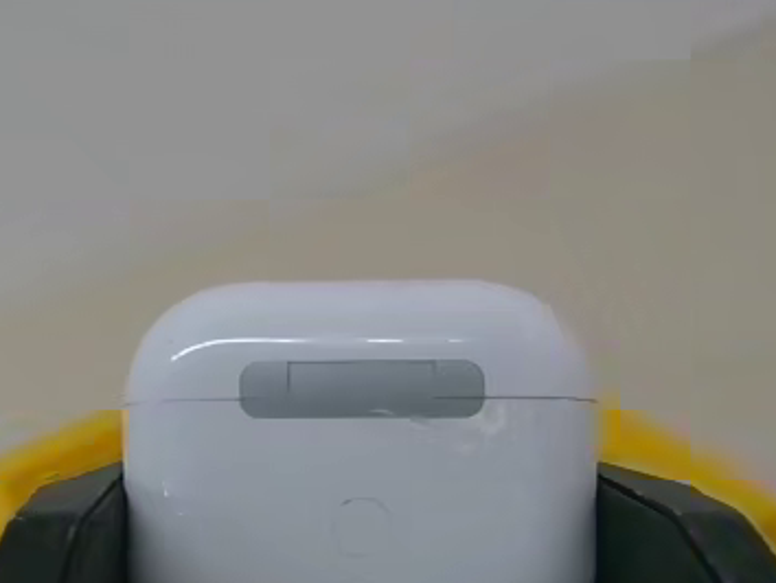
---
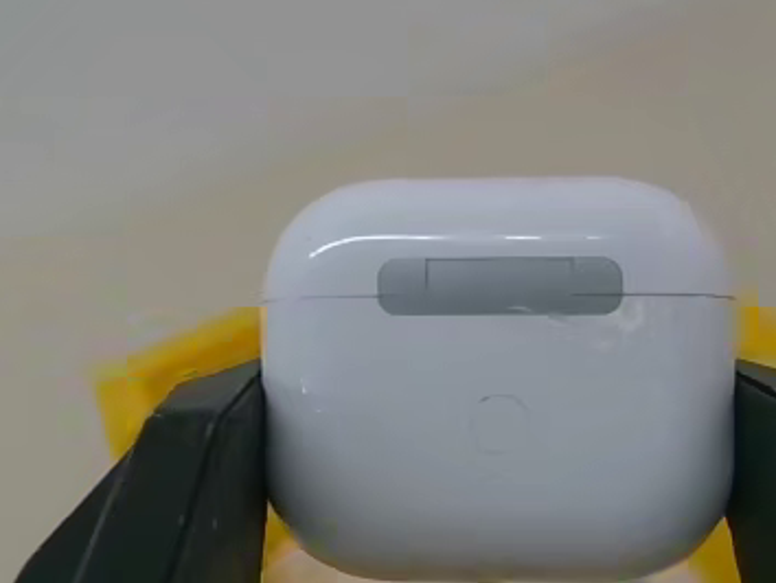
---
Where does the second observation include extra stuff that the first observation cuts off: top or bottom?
bottom
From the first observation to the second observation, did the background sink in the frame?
no
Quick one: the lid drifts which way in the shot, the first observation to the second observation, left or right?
right
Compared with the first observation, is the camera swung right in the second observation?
no
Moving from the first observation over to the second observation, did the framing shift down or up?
down
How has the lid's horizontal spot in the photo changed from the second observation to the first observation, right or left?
left
